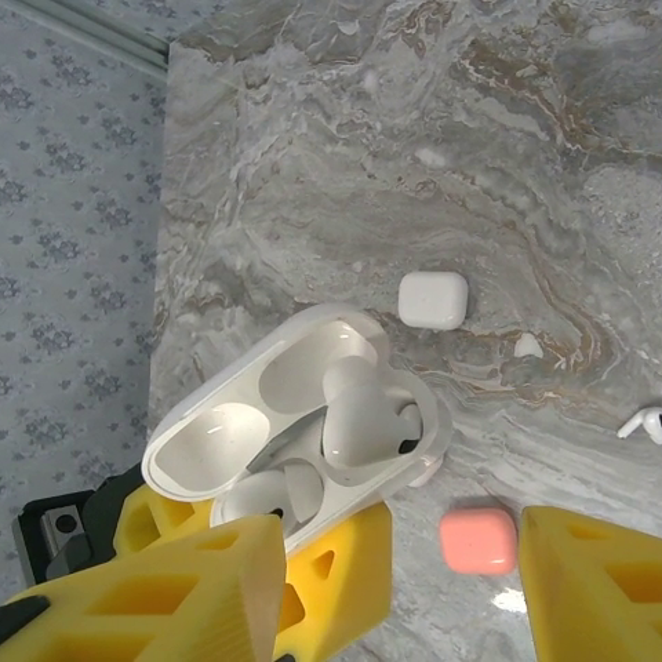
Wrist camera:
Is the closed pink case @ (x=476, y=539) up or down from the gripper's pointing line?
down
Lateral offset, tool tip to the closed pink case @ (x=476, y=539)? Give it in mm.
57 millimeters right
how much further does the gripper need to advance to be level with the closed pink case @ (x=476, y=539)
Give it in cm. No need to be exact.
21 centimeters
